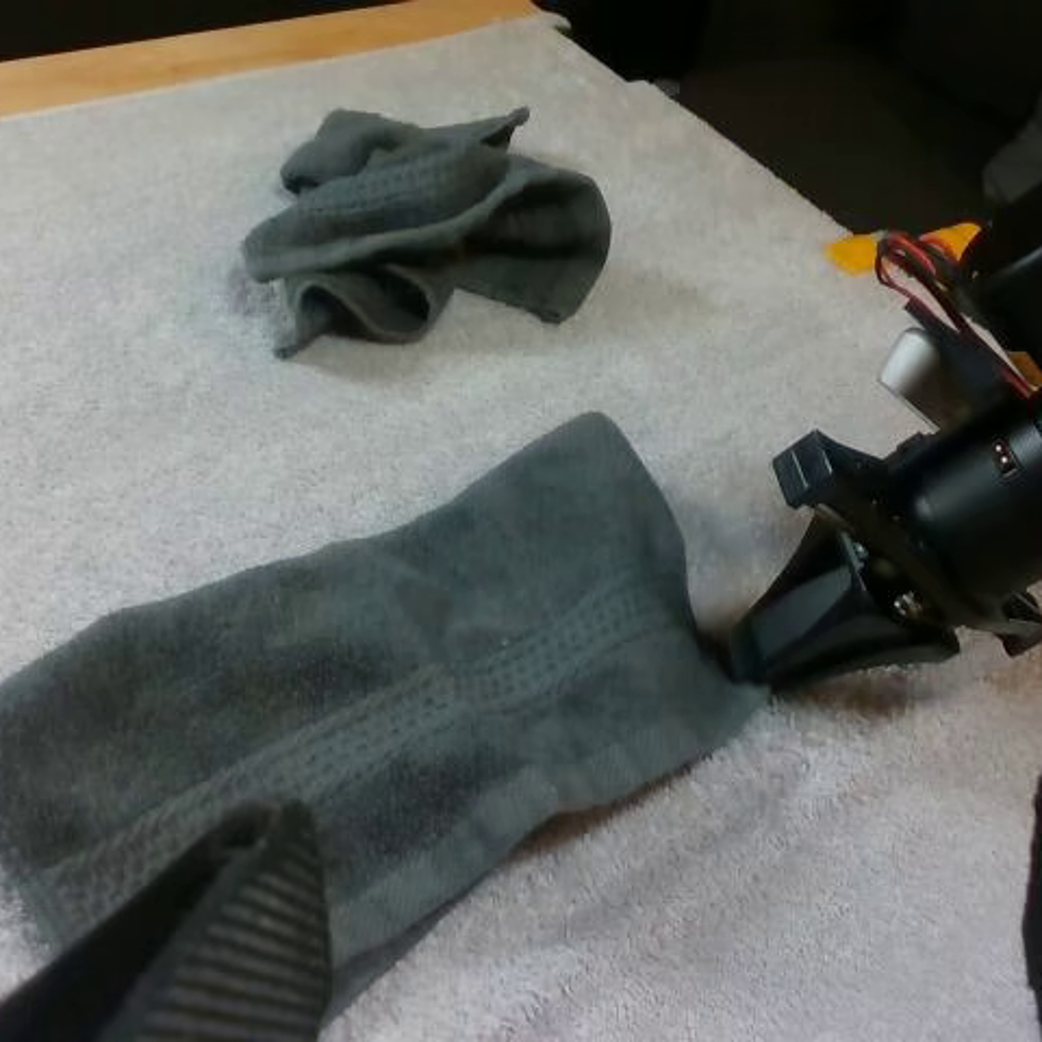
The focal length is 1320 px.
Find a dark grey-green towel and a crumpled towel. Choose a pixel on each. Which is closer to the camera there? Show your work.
Dark grey-green towel: at (378, 695), depth: about 45.9 cm
Crumpled towel: at (430, 218), depth: about 59.9 cm
Compare the depths: 45.9 < 59.9
Answer: dark grey-green towel
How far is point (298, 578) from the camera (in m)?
0.462
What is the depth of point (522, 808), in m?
0.441
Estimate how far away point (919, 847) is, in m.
0.474
